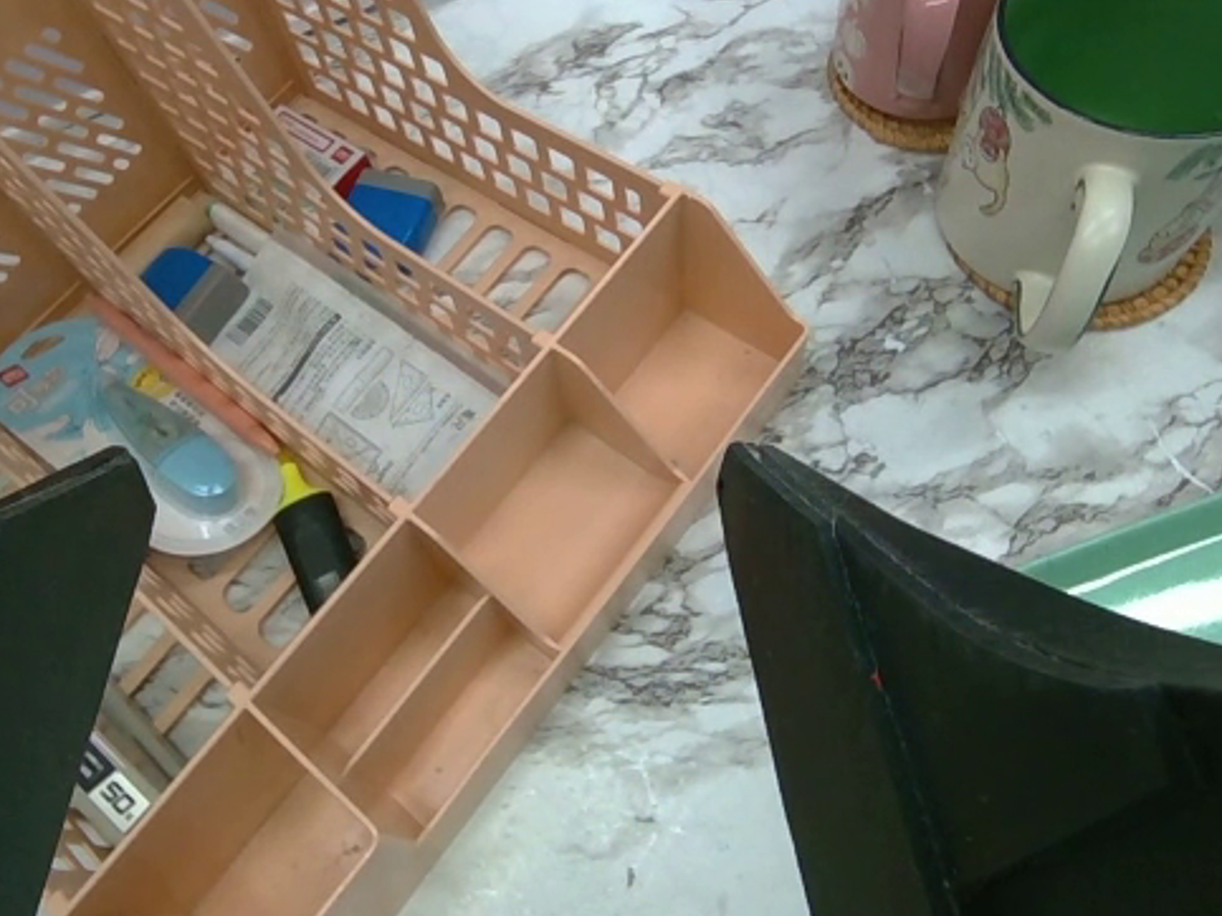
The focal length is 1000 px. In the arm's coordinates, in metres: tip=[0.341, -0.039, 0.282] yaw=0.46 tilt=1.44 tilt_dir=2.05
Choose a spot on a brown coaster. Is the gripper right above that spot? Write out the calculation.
Brown coaster: at (1170, 292)
Going straight down, the gripper lands at: (592, 762)
Offset right in the image ≈ 0.257 m
Offset up in the image ≈ 0.170 m
Image right, in the arm's axes = (cos(yaw), sin(yaw)) = (cos(0.46), sin(0.46)) = (0.896, 0.444)
Image up, in the arm's axes = (-sin(yaw), cos(yaw)) = (-0.444, 0.896)
Move = offset right × image right + offset up × image up = 0.257 × (0.896, 0.444) + 0.170 × (-0.444, 0.896) = (0.155, 0.266) m
Goal = tip + move = (0.341, -0.039) + (0.155, 0.266) = (0.496, 0.227) m
Length of the move = √(0.155² + 0.266²) = 0.308 m
Lined up (within 0.02 m)? 0.308 ≥ 0.02, so no
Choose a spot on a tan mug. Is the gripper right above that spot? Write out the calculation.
Tan mug: at (1175, 89)
Going straight down, the gripper lands at: (592, 762)
Offset right in the image ≈ 0.249 m
Offset up in the image ≈ 0.217 m
Image right, in the arm's axes = (cos(yaw), sin(yaw)) = (cos(0.46), sin(0.46)) = (0.896, 0.444)
Image up, in the arm's axes = (-sin(yaw), cos(yaw)) = (-0.444, 0.896)
Move = offset right × image right + offset up × image up = 0.249 × (0.896, 0.444) + 0.217 × (-0.444, 0.896) = (0.127, 0.305) m
Goal = tip + move = (0.341, -0.039) + (0.127, 0.305) = (0.468, 0.266) m
Length of the move = √(0.127² + 0.305²) = 0.330 m
Lined up (within 0.02 m)? 0.330 ≥ 0.02, so no
